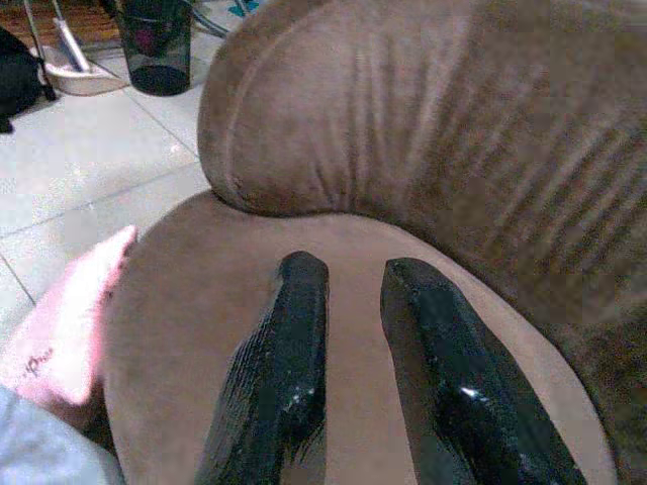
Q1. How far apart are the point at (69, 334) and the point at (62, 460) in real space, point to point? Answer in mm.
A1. Roughly 153 mm.

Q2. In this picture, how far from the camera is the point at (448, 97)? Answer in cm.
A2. Roughly 54.0 cm.

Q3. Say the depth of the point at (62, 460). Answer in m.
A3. Roughly 0.384 m.

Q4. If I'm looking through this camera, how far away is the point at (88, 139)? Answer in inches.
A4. Roughly 45.2 in.

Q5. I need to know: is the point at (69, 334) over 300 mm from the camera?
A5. Yes.

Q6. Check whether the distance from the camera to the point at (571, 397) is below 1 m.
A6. Yes.

